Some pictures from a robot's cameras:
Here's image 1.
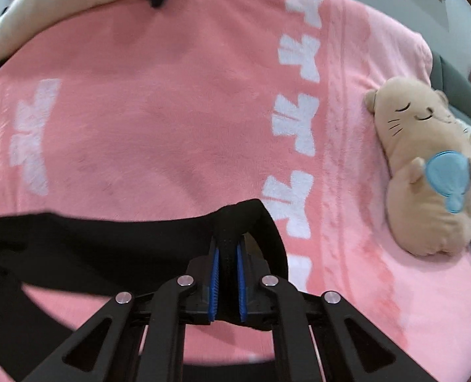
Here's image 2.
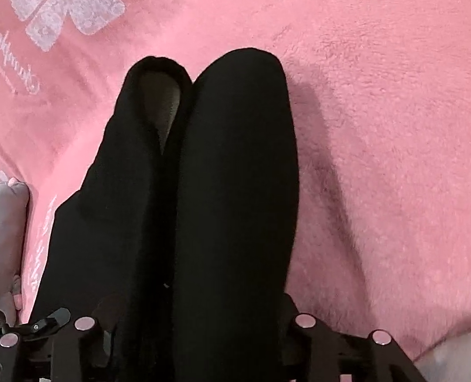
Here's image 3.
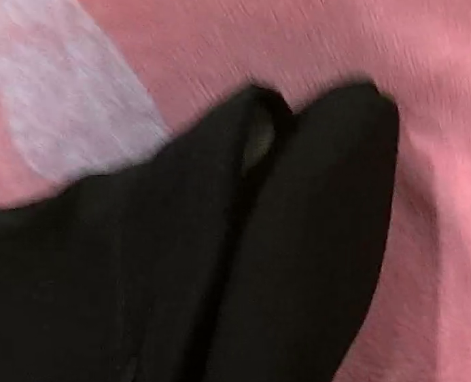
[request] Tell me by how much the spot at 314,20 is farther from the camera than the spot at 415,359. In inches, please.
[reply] 1.2
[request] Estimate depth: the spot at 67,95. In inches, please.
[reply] 8.5
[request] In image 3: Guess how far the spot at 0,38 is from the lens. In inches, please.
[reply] 8.5
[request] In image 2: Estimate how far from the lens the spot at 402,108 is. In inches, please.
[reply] 4.3
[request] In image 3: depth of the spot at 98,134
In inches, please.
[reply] 8.7
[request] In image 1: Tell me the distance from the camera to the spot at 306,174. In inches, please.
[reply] 13.0
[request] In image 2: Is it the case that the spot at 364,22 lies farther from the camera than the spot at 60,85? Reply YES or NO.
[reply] NO.
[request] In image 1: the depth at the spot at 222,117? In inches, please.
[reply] 12.5
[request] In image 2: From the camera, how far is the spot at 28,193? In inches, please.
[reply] 24.2
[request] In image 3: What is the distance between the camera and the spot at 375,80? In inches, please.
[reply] 6.6
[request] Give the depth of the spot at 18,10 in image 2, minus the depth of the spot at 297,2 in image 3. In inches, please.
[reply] 6.1
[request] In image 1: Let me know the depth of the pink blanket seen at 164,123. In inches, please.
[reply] 12.3
